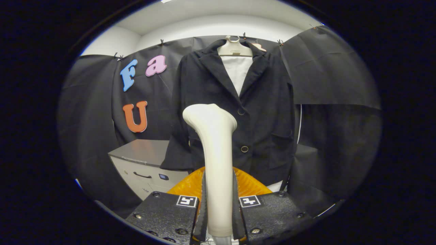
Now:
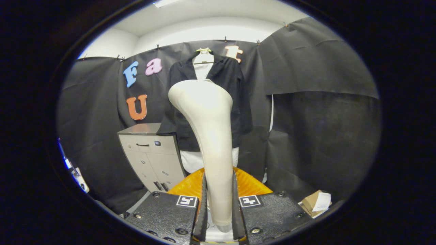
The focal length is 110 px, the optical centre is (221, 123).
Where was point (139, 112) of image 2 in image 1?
[138, 123]
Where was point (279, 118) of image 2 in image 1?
[309, 132]
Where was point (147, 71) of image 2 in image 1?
[148, 71]
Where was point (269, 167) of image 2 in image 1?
[293, 183]
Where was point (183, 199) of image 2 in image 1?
on the gripper
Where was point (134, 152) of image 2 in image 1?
[133, 179]
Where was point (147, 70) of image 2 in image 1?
[148, 70]
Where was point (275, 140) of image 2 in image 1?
[302, 156]
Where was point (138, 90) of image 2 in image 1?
[137, 95]
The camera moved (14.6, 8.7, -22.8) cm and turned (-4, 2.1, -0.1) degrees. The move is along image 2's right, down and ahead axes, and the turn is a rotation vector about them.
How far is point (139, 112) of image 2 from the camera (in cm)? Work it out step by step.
Match in image 1: (138, 123)
Lens distortion: too large to triangulate
Depth by eye ~ 93.7 cm
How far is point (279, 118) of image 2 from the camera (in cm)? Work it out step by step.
Match in image 1: (309, 132)
Lens distortion: too large to triangulate
Depth by eye ~ 93.7 cm
